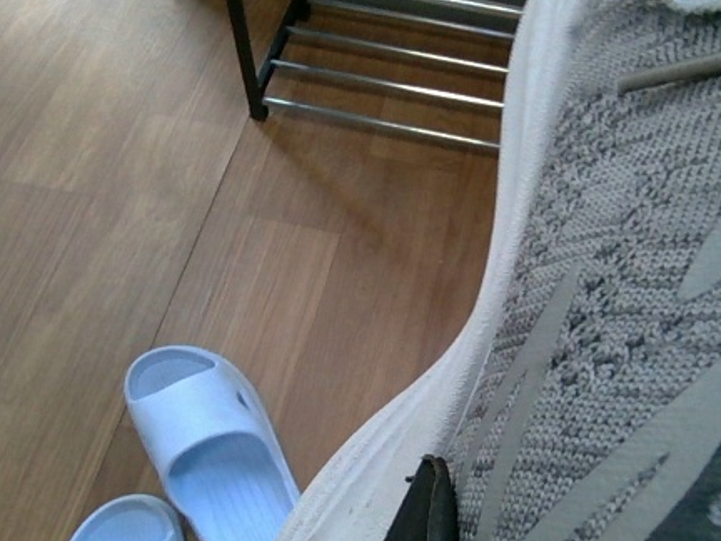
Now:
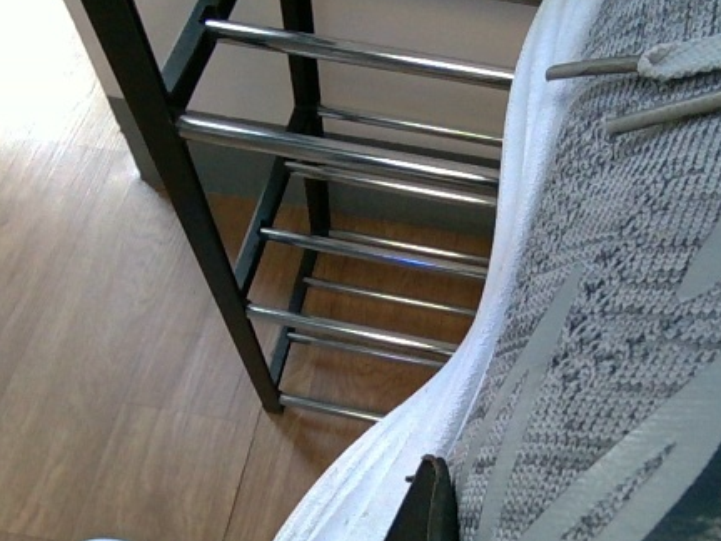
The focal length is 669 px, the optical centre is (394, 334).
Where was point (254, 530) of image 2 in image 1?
out of view
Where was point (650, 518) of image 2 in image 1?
on the gripper
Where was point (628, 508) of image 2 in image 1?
on the gripper
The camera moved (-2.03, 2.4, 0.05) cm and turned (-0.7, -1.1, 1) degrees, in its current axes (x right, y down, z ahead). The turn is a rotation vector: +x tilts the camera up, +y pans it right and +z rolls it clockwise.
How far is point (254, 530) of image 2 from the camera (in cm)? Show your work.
In image 1: out of view, so can't triangulate
Depth ≈ 61.7 cm
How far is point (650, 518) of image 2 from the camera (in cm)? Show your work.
In image 1: it moves with the camera, so can't triangulate
Depth ≈ 6.5 cm
